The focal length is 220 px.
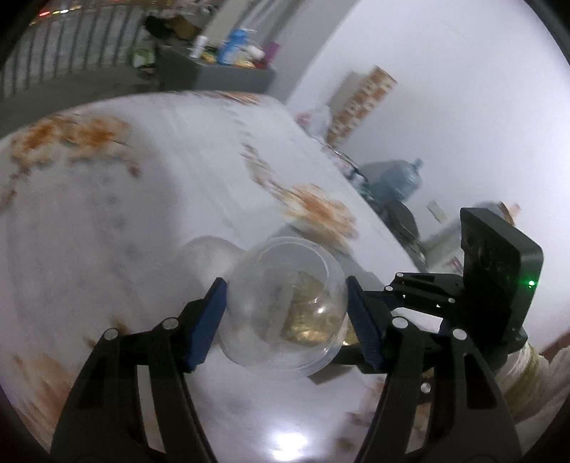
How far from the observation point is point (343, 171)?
1371mm

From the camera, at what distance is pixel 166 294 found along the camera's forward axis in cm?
12.2

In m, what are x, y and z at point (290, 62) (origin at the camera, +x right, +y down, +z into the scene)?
(0.021, -0.980, 1.042)

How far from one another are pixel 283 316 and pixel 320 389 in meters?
0.08

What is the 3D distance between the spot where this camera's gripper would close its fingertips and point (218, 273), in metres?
0.05

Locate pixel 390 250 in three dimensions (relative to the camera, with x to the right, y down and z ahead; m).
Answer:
(0.153, 0.036, 0.297)

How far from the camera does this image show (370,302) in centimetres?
9.4

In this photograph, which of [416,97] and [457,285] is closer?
[457,285]

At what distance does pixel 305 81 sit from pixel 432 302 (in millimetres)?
1350

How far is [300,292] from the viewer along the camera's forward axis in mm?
114

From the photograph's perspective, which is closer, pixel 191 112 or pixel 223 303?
pixel 223 303

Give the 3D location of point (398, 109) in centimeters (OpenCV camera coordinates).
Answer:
(82.0, -85.8, 128.8)

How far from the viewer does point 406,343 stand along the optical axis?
6.3 centimetres

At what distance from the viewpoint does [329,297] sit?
0.12 m

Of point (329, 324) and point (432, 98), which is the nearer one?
point (329, 324)

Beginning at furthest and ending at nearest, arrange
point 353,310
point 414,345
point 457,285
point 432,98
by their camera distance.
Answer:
point 432,98 → point 457,285 → point 353,310 → point 414,345

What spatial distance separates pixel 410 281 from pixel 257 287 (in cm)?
14.8

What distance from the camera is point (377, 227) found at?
0.32 metres

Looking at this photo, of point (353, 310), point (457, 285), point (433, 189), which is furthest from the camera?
point (433, 189)

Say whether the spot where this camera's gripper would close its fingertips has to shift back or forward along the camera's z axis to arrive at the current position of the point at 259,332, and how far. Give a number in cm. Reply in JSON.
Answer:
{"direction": "back", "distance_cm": 2.0}

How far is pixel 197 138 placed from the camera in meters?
0.22

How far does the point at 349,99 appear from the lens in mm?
1337

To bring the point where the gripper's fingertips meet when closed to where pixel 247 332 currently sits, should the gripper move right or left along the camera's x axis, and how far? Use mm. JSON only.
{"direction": "left", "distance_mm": 22}

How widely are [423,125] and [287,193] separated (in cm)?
155.6

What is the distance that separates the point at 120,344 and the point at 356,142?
1801 millimetres

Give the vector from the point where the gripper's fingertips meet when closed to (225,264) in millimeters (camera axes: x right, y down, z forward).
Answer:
(-45, -6, 27)

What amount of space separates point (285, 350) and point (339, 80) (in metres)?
1.72
